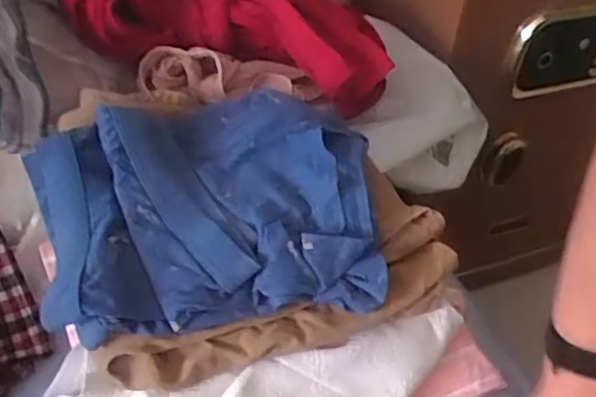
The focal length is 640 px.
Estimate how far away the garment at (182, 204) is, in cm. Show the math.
Opposite edges: (46, 234), (367, 191)
Physical size ≈ 26.2 cm
Size in the image = sqrt((367 - 46)^2 + (234 - 191)^2) = 324 px
Depth = focal length * physical size / size in the image = 640 * 26.2 / 324 = 51.8 cm
